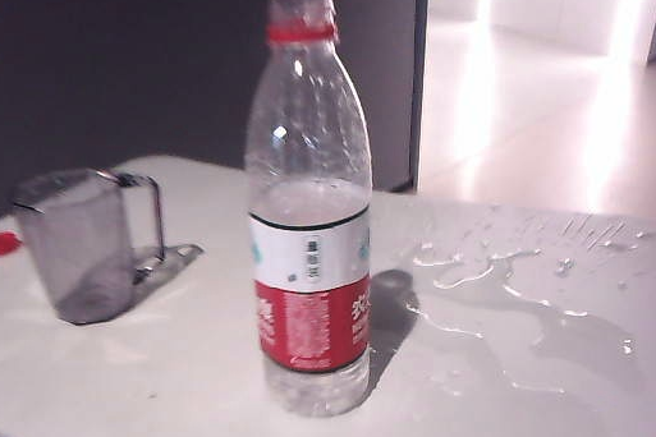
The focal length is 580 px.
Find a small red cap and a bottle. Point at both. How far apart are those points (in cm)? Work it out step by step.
Small red cap: pixel (0, 243), depth: about 58.2 cm
Bottle: pixel (307, 159), depth: about 27.6 cm
Offset in the image plane: about 28.1 cm
Depth offset = 58.2 - 27.6 = 30.6 cm
Total distance = sqrt(offset in the image plane^2 + depth offset^2) = sqrt(28.1^2 + 30.6^2) = 41.5 cm
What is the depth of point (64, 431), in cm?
35.9
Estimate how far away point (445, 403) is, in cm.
35.4
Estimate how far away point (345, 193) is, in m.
0.285
